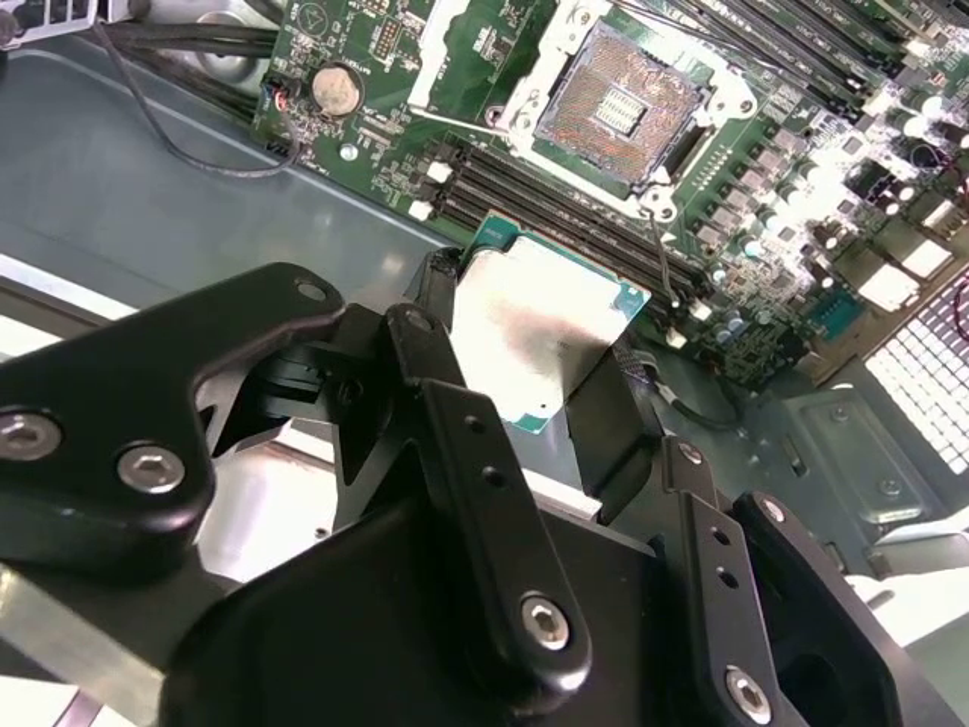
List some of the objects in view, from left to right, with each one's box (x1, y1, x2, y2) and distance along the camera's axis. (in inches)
1. black cable: [92, 21, 301, 179], 9.5 in
2. black cable: [106, 21, 279, 44], 9.8 in
3. black cable: [117, 38, 273, 58], 10.3 in
4. green computer motherboard: [254, 0, 969, 388], 10.9 in
5. black RAM slot: [439, 197, 671, 314], 11.4 in
6. black RAM slot: [447, 174, 693, 297], 11.5 in
7. black RAM slot: [459, 147, 706, 285], 11.1 in
8. metal CPU socket: [536, 23, 704, 183], 10.2 in
9. black cable: [631, 348, 743, 432], 12.3 in
10. black RAM slot: [722, 0, 869, 94], 9.4 in
11. black RAM slot: [774, 0, 901, 74], 9.5 in

